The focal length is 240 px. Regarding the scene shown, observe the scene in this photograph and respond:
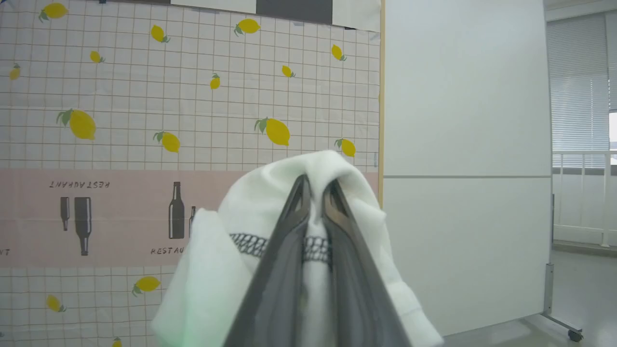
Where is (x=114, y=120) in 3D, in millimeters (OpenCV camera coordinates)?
(-578, -135, 696)

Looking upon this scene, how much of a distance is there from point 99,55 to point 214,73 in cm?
33.7

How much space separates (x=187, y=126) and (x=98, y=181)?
309mm

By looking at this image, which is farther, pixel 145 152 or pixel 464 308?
pixel 464 308

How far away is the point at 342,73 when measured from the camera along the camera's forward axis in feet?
2.788

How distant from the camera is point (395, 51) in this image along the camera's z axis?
3.536 ft

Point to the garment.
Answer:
(357,202)

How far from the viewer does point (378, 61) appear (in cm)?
87.7

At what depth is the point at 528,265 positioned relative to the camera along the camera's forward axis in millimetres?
1261

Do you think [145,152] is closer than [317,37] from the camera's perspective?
Yes

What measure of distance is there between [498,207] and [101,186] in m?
1.728

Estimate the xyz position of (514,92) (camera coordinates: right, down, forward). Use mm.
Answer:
(1124, -392, 1229)

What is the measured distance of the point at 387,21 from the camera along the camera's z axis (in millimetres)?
1021

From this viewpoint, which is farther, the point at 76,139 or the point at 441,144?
the point at 441,144

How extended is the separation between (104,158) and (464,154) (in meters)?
1.492

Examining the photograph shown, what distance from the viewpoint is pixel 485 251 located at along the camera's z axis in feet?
3.936

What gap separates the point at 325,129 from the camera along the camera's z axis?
83.9cm

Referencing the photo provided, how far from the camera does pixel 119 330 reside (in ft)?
2.320
